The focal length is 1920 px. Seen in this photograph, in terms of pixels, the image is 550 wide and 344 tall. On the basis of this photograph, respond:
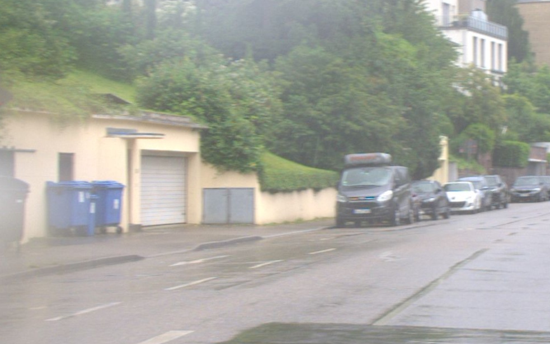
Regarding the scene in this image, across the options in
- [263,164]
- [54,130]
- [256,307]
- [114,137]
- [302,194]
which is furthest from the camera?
[302,194]

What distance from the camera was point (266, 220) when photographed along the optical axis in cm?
5892

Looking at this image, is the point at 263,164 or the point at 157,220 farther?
the point at 263,164

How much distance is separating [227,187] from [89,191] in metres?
13.5

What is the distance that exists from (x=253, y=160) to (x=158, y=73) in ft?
22.1

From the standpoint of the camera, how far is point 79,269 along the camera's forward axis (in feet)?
109

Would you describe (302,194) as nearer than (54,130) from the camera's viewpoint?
No

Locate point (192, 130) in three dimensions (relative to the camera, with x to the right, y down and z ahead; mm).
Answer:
(-2418, -1221, 55996)

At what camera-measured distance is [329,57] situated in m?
72.8

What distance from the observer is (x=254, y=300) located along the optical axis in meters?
22.2

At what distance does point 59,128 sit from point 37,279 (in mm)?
16498

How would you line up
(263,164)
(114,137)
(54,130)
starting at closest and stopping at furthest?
(54,130) < (114,137) < (263,164)

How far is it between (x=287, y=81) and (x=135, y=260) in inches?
1129

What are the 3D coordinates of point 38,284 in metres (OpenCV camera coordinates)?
(-3.44, 1.64, 27.85)

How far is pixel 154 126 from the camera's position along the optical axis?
171ft

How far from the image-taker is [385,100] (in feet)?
240

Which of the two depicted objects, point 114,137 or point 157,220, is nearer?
point 114,137

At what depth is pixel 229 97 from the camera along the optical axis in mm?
58931

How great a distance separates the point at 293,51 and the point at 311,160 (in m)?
9.28

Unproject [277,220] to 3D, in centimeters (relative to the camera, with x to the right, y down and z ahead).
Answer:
(9, 150, 5951)

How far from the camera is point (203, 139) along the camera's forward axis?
57.3 metres

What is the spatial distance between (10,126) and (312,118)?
36728 millimetres

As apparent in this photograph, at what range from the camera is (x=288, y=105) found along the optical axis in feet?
211
